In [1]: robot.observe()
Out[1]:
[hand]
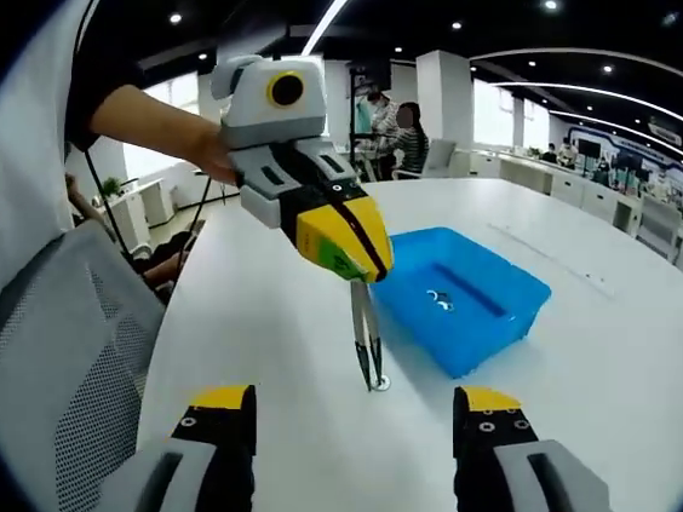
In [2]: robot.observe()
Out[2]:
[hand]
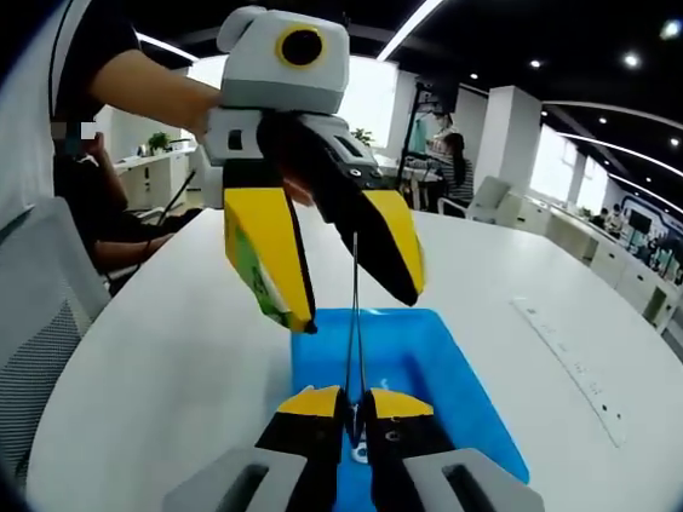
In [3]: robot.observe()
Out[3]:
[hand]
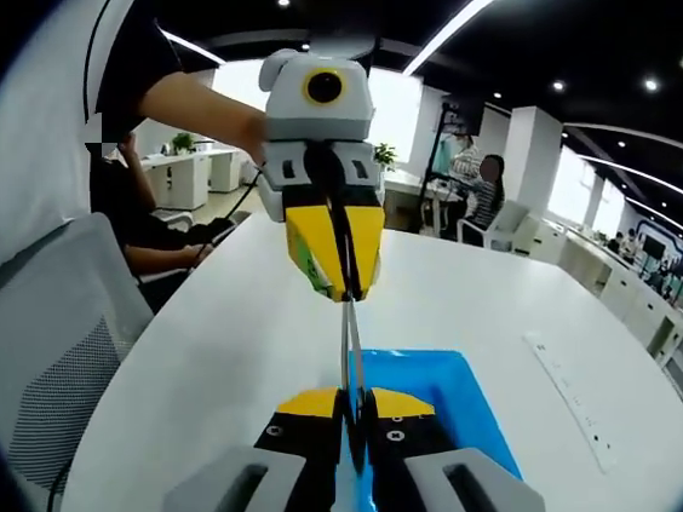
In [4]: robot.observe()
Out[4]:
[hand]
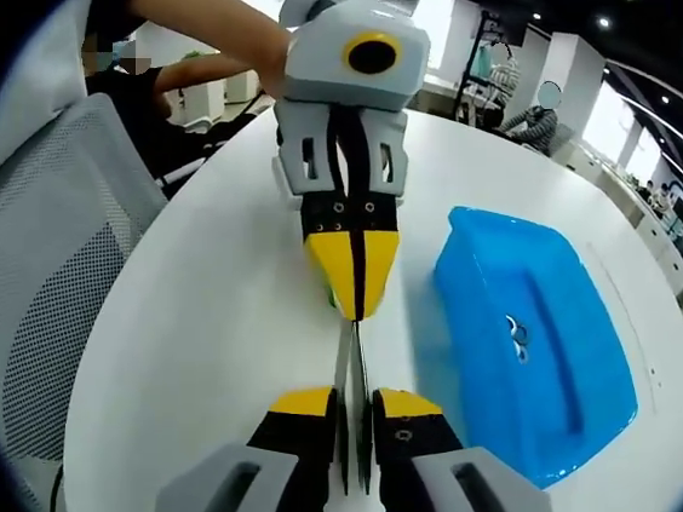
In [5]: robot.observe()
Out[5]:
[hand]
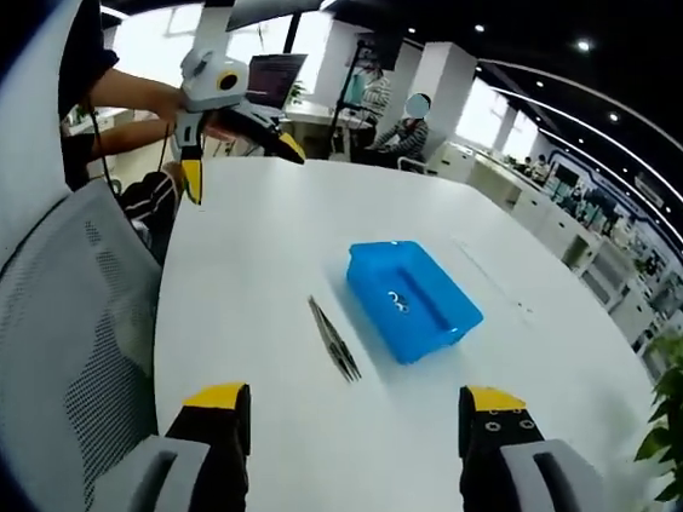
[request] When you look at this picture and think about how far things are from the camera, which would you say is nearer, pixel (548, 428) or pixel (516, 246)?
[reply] pixel (548, 428)
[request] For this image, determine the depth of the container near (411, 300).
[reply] ~35.5 cm
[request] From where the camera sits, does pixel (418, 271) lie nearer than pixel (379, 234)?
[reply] yep
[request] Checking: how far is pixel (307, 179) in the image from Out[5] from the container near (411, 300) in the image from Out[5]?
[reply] ~42.7 cm
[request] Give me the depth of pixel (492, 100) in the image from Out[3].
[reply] ~345.3 cm
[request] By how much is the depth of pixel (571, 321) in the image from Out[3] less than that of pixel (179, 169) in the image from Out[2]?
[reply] 237.5 cm
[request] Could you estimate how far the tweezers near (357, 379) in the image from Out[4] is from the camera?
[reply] ~12.4 cm
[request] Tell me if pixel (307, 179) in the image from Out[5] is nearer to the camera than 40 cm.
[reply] nope
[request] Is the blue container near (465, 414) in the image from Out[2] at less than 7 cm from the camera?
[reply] nope
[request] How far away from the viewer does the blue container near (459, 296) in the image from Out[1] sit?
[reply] ~25.9 cm
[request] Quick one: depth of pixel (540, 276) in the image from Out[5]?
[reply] ~55.2 cm
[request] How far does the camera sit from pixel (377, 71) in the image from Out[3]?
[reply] ~356.9 cm
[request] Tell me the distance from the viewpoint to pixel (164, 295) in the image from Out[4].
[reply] ~14.7 cm
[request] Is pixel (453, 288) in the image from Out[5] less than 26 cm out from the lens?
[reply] nope
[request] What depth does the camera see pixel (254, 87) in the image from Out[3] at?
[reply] ~377.6 cm
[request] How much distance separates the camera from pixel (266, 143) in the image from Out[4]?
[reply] ~32.4 cm
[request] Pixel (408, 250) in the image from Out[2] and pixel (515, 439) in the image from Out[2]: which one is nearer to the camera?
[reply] pixel (408, 250) in the image from Out[2]
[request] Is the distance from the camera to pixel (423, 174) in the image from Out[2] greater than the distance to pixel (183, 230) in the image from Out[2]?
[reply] yep
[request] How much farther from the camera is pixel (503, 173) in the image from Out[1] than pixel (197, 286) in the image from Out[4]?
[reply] 238.7 cm
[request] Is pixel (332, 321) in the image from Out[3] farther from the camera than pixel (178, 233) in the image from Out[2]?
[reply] nope
